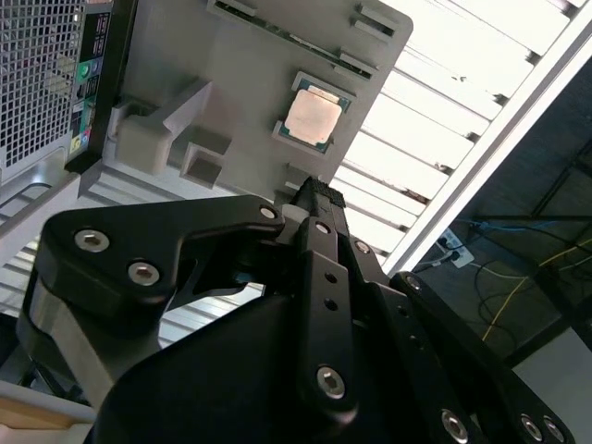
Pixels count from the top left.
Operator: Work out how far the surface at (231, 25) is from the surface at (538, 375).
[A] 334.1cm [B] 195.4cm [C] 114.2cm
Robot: [B] 195.4cm
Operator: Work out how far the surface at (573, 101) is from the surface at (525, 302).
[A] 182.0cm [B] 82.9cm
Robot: [B] 82.9cm
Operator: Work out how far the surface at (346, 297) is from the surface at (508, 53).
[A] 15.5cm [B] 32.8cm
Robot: [B] 32.8cm
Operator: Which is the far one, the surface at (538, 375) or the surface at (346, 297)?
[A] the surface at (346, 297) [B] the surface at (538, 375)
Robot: [B] the surface at (538, 375)
